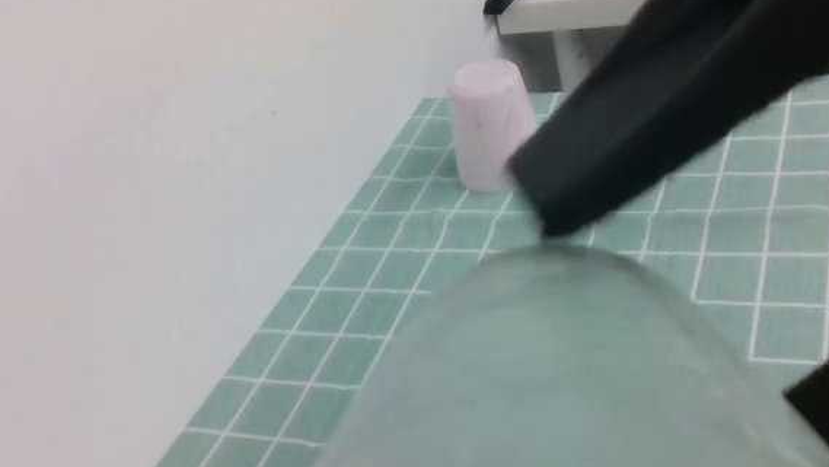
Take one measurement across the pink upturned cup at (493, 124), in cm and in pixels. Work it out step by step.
Actual span ≈ 9.4 cm
Edges: (487, 61), (500, 191)
Span in pixels = √((500 − 487)² + (191 − 61)²) = 131 px
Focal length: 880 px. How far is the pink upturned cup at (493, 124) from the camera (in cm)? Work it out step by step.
Depth = focal length × actual span / span in pixels = 880 × 9.4 / 131 = 63.1 cm
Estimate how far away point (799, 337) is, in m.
0.497
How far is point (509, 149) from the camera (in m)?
0.645
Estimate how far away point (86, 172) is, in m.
0.459
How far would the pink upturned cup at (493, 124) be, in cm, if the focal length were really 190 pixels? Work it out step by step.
Depth = focal length × actual span / span in pixels = 190 × 9.4 / 131 = 13.6 cm
